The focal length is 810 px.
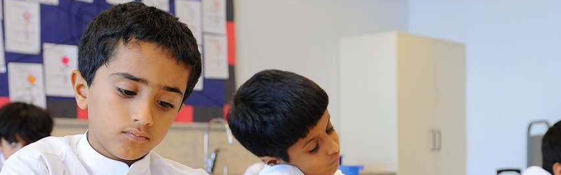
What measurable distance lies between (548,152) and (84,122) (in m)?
2.92

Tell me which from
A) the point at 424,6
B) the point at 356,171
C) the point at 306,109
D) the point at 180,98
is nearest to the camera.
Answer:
the point at 180,98

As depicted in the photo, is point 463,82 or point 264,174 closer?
point 264,174

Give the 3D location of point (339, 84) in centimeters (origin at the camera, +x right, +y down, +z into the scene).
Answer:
(44, -2, 603)

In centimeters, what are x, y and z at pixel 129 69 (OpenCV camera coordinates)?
(-20, -2, 108)

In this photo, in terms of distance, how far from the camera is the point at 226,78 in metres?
5.26

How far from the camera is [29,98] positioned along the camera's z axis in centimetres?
431

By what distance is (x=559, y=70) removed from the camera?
5721 millimetres

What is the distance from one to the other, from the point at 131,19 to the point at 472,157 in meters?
5.40

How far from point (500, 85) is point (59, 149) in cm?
533

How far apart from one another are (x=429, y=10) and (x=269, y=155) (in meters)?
5.17

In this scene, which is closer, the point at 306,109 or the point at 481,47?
the point at 306,109

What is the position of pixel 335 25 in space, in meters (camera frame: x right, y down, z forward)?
(0.41, -0.46, 6.02)

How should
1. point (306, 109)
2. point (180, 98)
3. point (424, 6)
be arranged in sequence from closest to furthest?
point (180, 98) < point (306, 109) < point (424, 6)

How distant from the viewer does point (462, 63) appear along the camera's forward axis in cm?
628

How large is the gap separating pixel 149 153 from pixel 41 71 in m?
3.42

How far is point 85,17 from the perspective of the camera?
463 centimetres

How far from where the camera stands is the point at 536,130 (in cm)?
582

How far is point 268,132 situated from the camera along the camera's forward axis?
5.24 feet

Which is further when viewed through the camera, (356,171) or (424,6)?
(424,6)

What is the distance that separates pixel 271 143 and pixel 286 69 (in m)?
4.02

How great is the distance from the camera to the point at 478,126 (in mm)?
6180

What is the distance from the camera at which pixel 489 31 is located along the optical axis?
6169 mm
